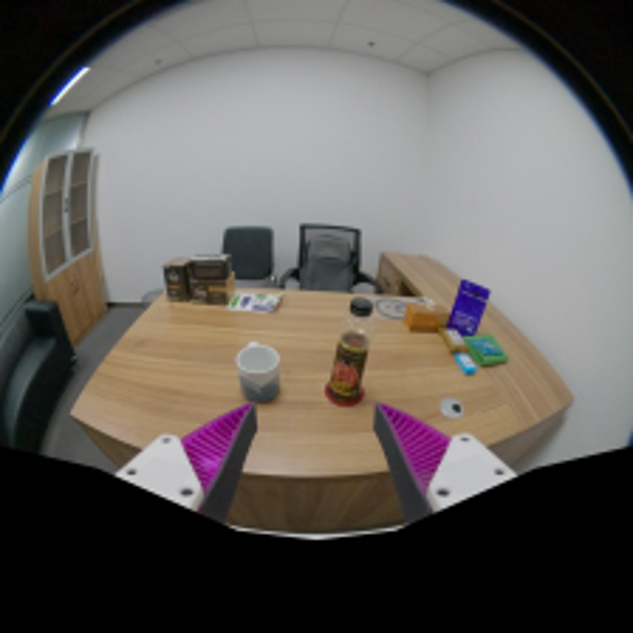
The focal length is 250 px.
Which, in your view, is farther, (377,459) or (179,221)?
(179,221)

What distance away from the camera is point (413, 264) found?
1528 mm

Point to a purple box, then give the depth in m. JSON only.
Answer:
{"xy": [470, 306], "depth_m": 0.769}

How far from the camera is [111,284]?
1903 millimetres

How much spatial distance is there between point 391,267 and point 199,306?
3.836ft

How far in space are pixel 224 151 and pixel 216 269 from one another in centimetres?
142.1

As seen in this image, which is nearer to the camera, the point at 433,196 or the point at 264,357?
the point at 264,357

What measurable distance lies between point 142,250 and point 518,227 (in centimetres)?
282.7

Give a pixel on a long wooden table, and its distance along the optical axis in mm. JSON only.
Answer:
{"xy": [199, 382], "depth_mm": 518}

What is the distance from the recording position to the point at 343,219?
6.204 ft

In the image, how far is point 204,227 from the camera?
5.956ft

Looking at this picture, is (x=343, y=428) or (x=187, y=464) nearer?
(x=187, y=464)

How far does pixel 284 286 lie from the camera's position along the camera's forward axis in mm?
1474

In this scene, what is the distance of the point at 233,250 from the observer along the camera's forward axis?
168.9cm

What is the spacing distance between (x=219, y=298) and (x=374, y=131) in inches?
70.09

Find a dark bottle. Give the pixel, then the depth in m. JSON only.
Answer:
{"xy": [348, 365], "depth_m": 0.463}

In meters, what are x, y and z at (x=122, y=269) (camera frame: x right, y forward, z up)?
(-1.965, 1.862, 0.456)

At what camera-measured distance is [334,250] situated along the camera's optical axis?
5.025ft

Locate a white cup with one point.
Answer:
(261, 368)

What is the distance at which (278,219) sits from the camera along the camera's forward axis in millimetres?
1851

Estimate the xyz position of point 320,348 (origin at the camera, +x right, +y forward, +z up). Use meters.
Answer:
(0.007, 0.682, -0.094)
